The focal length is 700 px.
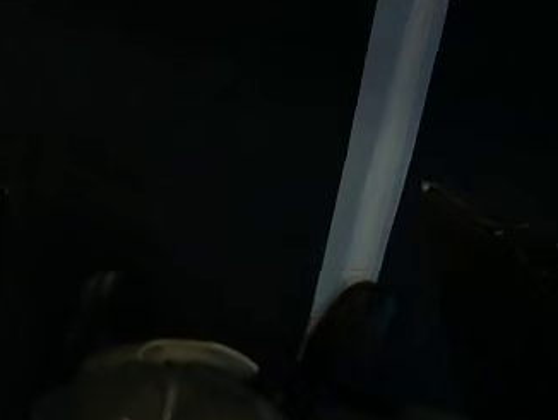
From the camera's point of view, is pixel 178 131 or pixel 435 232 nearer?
pixel 435 232

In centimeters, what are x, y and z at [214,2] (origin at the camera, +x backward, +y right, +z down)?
(-63.0, -5.9, -19.4)

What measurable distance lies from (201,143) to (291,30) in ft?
0.458

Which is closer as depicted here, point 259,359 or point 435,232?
point 435,232

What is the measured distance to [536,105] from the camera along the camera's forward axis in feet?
2.470

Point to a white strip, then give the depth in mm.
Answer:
(387, 136), 707 mm

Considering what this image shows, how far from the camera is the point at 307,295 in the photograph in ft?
2.318

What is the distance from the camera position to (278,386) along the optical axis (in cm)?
71.3

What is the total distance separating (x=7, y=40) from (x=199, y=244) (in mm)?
258

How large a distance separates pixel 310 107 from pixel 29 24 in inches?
10.85

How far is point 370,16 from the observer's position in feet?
2.231

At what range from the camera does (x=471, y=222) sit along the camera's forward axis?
0.104 m

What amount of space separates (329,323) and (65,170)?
11.85 inches

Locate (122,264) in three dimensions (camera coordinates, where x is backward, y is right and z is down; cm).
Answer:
(-64.0, -14.5, 5.0)

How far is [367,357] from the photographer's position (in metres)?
0.723

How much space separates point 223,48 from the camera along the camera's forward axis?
0.639 m

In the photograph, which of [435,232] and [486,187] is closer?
[435,232]

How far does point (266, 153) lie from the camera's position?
66.9 centimetres
